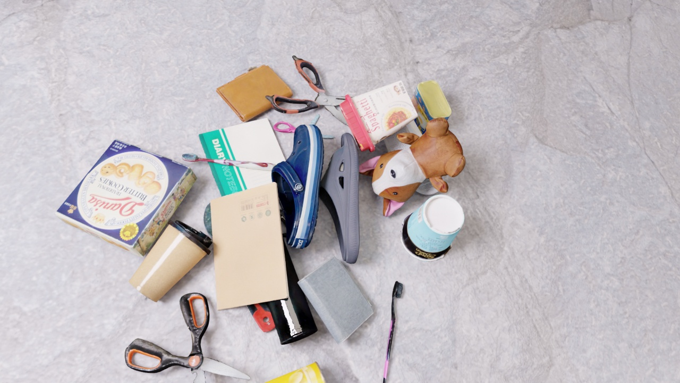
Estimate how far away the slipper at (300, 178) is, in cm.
92.1
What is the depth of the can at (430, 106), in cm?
106.4
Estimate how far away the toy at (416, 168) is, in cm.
93.7
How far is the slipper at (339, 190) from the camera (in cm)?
94.2
